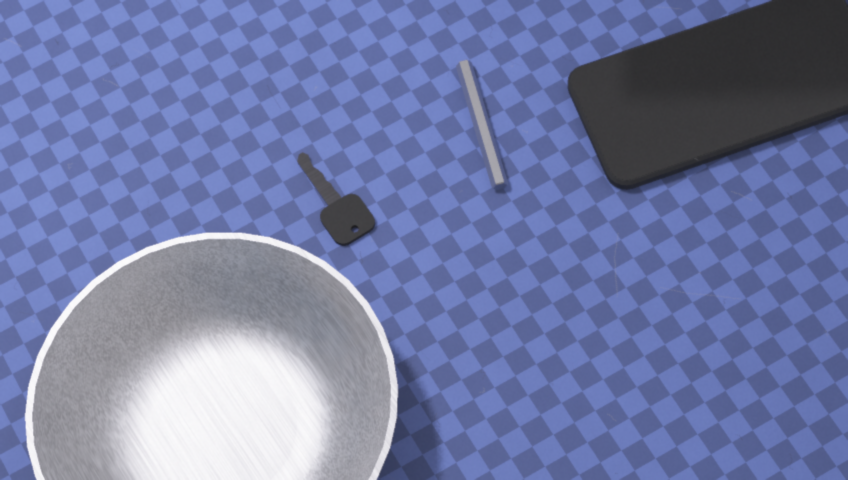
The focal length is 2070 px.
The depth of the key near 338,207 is 103.8 centimeters.
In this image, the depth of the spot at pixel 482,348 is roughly 100.3 centimeters.
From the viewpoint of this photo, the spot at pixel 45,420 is 96.8 centimeters away.
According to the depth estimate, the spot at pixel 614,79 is 105.3 centimeters from the camera.
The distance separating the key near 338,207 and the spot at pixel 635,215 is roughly 14.8 centimeters.
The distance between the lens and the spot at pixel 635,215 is 102.9 centimeters.
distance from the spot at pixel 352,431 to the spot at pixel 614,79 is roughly 23.0 centimeters
